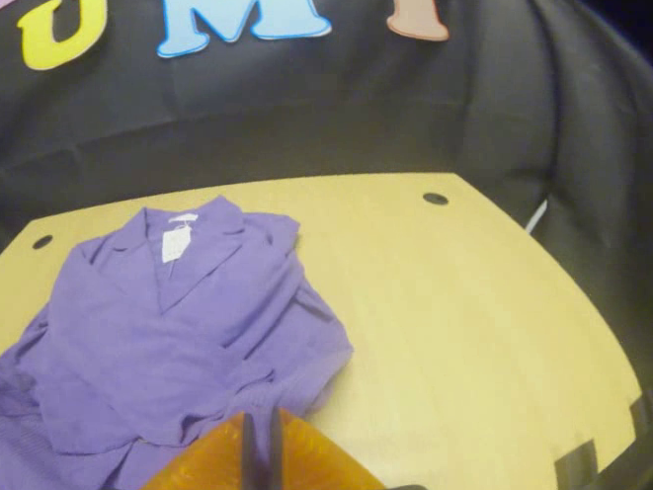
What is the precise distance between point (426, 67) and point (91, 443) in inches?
34.62

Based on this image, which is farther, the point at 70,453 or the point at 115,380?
the point at 115,380

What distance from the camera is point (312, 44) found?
1.692 feet

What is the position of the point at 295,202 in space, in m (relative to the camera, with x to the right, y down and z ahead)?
(-0.056, -0.092, 0.592)

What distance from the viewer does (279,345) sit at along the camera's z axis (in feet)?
0.991

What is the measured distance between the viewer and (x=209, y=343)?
0.280 meters

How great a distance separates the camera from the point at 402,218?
21.44 inches

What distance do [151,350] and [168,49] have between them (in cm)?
64.6

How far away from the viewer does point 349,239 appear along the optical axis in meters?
0.486

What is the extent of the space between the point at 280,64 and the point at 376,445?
690 millimetres

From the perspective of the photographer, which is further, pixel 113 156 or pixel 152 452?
pixel 113 156

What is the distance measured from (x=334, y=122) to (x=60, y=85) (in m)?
0.650

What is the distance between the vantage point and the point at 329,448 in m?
0.102

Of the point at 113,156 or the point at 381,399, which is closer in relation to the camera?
the point at 381,399

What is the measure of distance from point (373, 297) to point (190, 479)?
0.325m

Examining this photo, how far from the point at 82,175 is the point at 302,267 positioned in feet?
2.085

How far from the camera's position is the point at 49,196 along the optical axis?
593 mm

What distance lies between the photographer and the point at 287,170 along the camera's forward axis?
2.241 feet

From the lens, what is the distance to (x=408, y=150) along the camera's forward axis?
696 mm

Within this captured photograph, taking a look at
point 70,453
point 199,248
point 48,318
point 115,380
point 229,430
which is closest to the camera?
point 229,430

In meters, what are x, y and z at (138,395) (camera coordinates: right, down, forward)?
(-0.167, 0.155, 0.220)

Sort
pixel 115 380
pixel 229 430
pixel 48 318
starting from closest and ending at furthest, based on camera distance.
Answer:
pixel 229 430 < pixel 115 380 < pixel 48 318

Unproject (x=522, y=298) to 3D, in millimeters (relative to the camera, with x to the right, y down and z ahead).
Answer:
(278, 72, 378)
